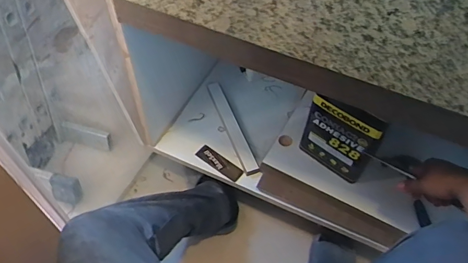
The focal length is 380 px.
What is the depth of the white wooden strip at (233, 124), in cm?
104.8
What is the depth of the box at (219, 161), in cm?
99.4
